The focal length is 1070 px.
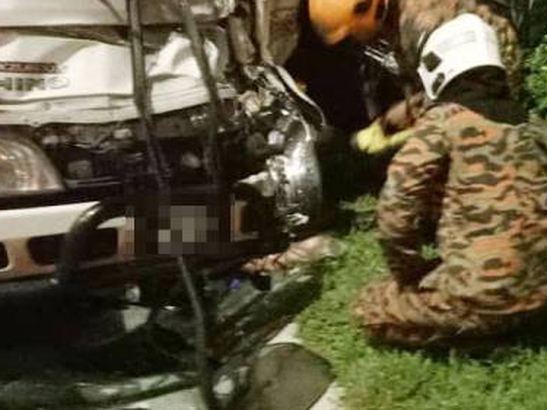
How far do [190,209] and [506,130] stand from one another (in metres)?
1.21

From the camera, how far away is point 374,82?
20.2 feet

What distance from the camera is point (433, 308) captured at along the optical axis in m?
3.96

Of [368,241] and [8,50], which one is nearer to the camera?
[8,50]

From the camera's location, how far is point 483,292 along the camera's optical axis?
3.83 meters

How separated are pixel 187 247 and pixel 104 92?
0.67 metres

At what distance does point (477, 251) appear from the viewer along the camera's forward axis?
384 cm

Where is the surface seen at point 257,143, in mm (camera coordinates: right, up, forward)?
(-67, 255, 4460)

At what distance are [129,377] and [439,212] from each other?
146cm

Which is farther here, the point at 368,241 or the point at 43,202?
the point at 368,241

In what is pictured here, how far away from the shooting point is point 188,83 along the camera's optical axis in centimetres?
427

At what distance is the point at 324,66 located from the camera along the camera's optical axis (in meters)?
6.38

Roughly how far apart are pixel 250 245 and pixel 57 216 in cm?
85

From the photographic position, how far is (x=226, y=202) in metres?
4.22

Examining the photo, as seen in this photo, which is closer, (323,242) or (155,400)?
(155,400)

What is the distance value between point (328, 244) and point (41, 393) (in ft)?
5.09

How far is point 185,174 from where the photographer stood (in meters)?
4.24

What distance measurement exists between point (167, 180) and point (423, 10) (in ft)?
3.82

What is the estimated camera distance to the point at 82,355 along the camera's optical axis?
15.3ft

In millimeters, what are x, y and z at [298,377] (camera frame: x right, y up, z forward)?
(98, -685, 4281)

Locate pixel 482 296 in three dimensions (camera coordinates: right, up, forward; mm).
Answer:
(740, -326, 3840)
